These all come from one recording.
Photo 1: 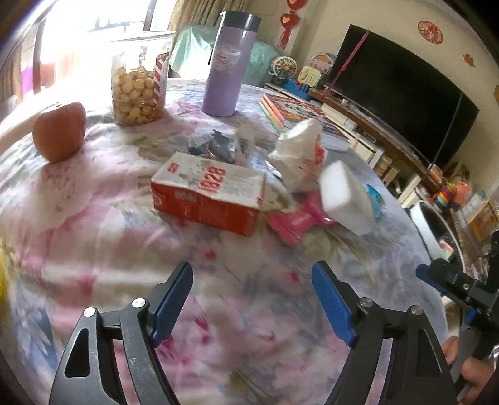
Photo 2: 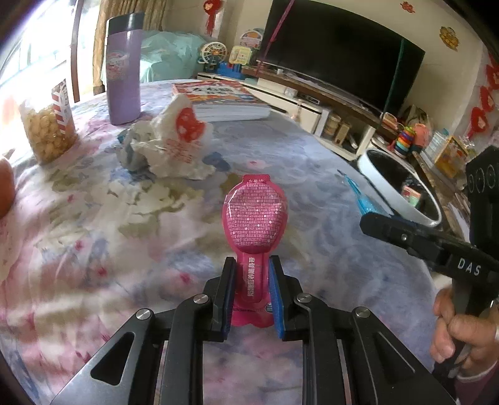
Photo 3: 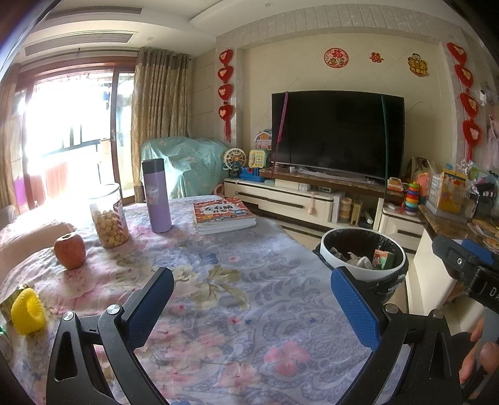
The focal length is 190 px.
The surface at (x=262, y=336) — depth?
21.0 centimetres.
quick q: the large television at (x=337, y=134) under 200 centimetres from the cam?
Yes.
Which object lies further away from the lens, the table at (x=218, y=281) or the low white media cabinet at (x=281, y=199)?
The low white media cabinet.
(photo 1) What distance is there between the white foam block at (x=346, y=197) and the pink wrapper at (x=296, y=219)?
5.1 centimetres.
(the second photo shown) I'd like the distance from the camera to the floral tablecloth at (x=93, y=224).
12.9 centimetres.
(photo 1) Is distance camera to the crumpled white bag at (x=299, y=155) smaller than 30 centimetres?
Yes.
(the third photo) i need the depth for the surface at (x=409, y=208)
105.1 centimetres.
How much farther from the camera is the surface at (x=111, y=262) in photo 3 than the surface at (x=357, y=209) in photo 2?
11.6 centimetres.
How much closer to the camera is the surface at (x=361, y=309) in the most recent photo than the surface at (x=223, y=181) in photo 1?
7.9 centimetres.
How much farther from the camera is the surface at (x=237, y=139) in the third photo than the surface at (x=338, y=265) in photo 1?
193.7 centimetres.
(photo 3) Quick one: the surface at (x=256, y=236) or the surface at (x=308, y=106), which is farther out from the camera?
The surface at (x=308, y=106).
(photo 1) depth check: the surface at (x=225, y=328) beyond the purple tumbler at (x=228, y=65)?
No.
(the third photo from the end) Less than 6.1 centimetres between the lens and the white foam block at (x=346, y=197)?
No.
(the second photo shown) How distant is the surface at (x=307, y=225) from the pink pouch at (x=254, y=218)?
7.4 centimetres.
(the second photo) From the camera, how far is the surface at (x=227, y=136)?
26.4 centimetres.
